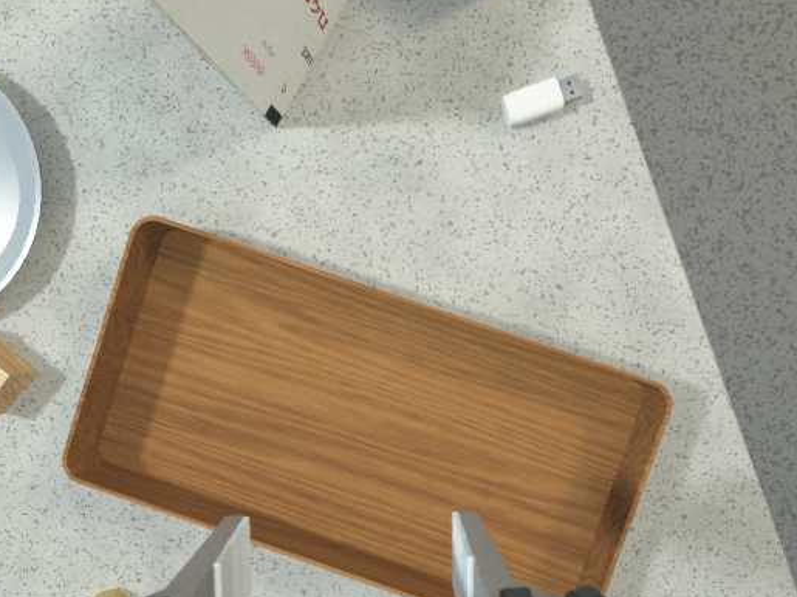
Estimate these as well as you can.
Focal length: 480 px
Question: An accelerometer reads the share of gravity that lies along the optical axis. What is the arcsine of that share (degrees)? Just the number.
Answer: 87

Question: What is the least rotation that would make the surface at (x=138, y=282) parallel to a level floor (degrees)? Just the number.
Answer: 90

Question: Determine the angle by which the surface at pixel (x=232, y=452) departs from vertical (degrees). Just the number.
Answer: 90

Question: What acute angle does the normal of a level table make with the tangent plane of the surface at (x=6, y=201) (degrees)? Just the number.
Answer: 90

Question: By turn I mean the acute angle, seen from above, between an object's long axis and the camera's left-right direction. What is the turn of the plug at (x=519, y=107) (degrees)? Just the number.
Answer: 18

